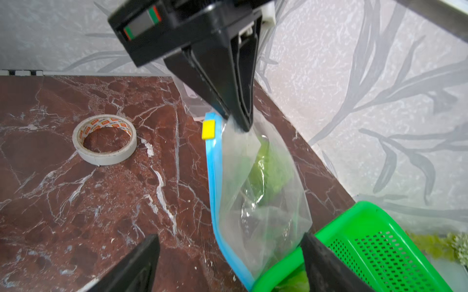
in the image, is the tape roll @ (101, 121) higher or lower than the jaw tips Higher.
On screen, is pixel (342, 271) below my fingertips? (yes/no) Yes.
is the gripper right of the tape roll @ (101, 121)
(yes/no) Yes.
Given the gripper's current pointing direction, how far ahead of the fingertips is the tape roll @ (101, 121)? ~236 mm.
